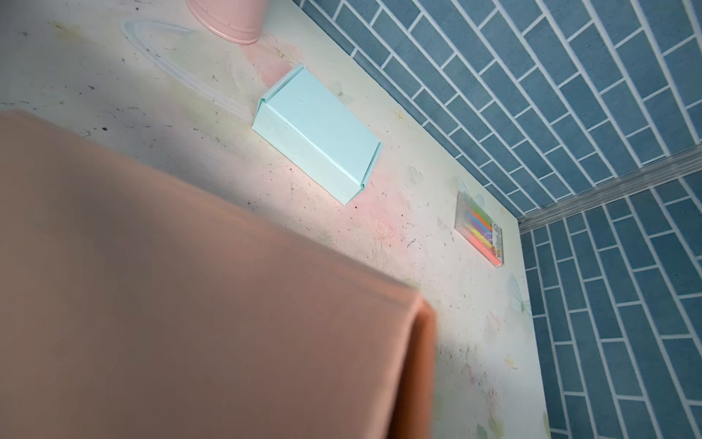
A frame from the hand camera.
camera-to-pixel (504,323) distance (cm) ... 49
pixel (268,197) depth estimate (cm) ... 29
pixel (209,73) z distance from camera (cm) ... 30
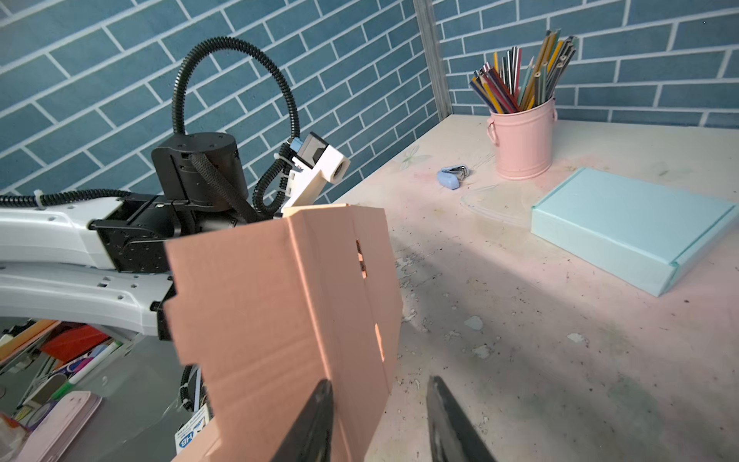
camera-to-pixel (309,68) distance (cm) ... 62
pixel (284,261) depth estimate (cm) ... 9
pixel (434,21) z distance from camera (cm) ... 71
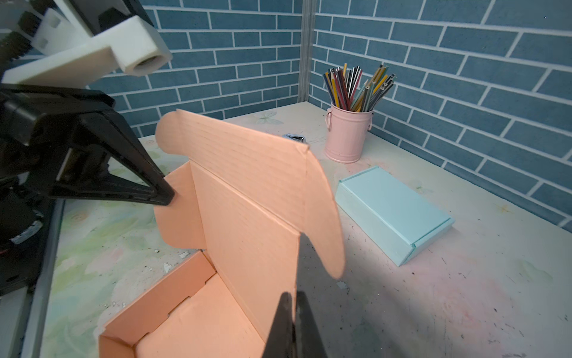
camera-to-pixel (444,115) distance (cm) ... 48
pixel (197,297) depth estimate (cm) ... 24
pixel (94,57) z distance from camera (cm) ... 13
